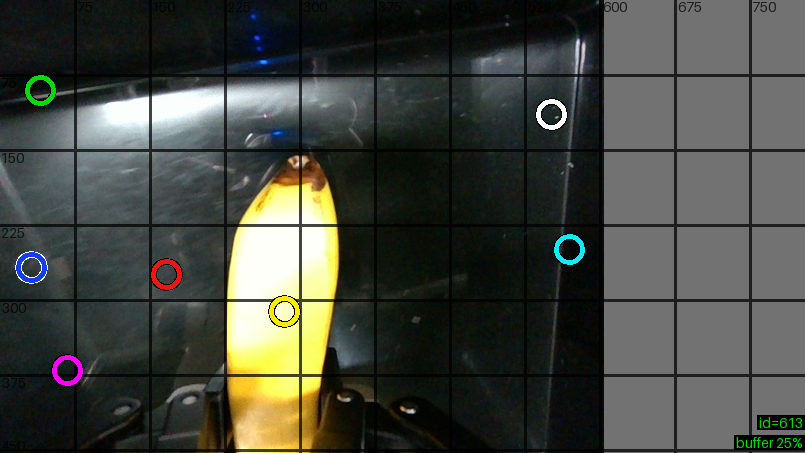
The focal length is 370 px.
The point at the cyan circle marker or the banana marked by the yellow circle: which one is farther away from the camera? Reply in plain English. Ranking the point at the cyan circle marker and the banana marked by the yellow circle by depth, the farther comes out as the point at the cyan circle marker.
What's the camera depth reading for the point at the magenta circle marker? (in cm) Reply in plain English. The distance from the camera to the point at the magenta circle marker is 16.7 centimeters.
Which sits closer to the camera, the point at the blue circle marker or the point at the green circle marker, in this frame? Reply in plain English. In the depth comparison of the point at the blue circle marker and the point at the green circle marker, the closer one is the point at the green circle marker.
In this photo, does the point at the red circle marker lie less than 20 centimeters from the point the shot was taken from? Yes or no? yes
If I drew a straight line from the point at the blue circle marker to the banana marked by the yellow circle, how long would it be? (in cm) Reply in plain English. The actual distance between the point at the blue circle marker and the banana marked by the yellow circle is close to 11.5 centimeters.
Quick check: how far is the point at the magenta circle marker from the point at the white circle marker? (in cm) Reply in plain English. The distance of the point at the magenta circle marker from the point at the white circle marker is about 23.3 centimeters.
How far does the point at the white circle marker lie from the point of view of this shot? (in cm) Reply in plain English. From the lens, the point at the white circle marker is about 13.9 centimeters away.
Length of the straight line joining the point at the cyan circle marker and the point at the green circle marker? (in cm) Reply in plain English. The distance of the point at the cyan circle marker from the point at the green circle marker is about 21.6 centimeters.
